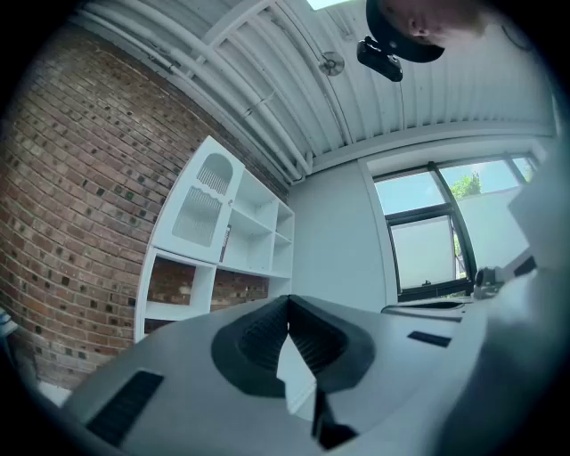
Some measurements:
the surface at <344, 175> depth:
155.9 cm.
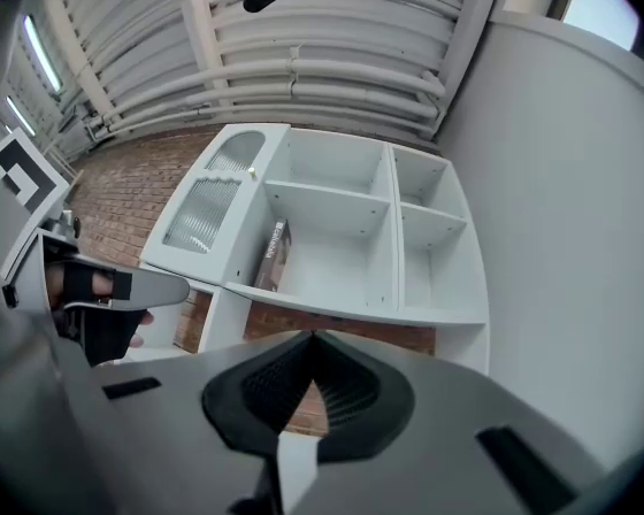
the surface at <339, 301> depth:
60.0 cm.
